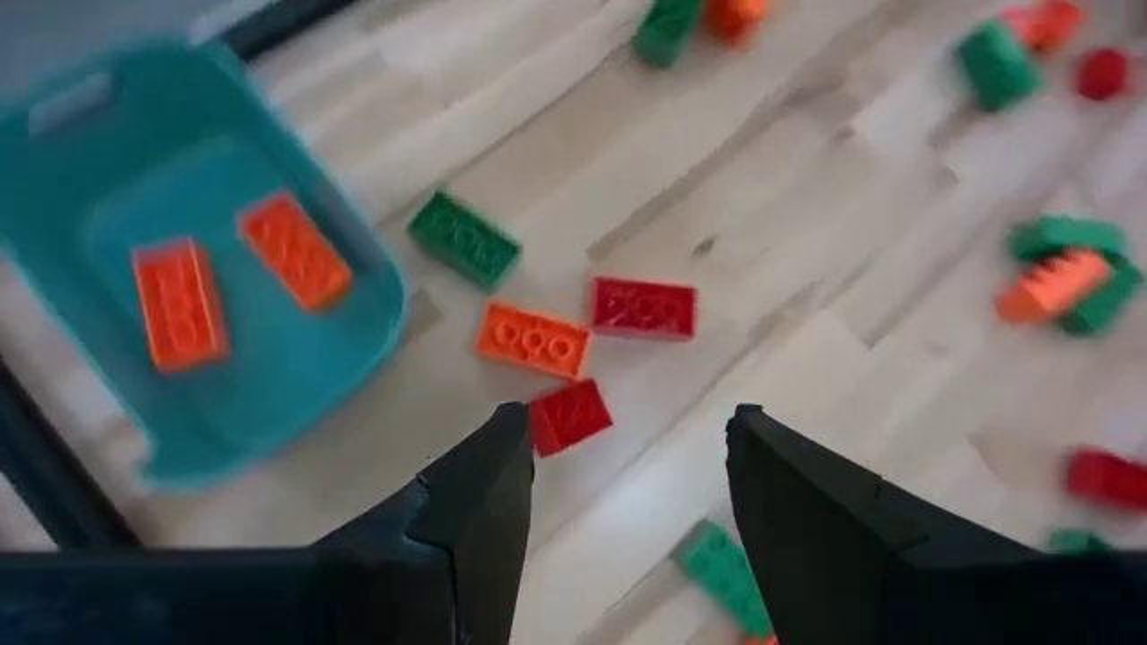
### Give the 3D distance separating the orange block at column 534, row 337 and the green block at column 463, row 240.
approximately 0.073m

### What size is the green block at column 463, row 240 along its longest edge?
approximately 0.064m

### Tell me how wide the orange block at column 534, row 337 is.
approximately 0.033m

### Give me the width of the green block at column 463, row 240, please.
approximately 0.036m

### Depth of the red block at column 572, row 416 from the viewer?
approximately 0.338m

### How much distance separates the camera from the green block at column 463, row 240?
approximately 0.352m

### How long is the orange block at column 534, row 337 in actual size?
approximately 0.064m

